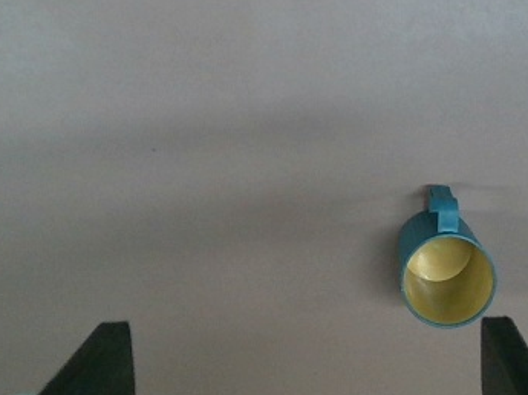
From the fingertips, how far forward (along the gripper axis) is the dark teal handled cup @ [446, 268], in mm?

410 mm

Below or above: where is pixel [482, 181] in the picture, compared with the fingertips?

above

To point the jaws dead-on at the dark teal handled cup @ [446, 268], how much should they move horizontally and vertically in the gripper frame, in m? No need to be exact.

0.11 m to the right, then 0.15 m down

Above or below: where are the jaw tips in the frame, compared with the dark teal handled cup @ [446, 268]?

below

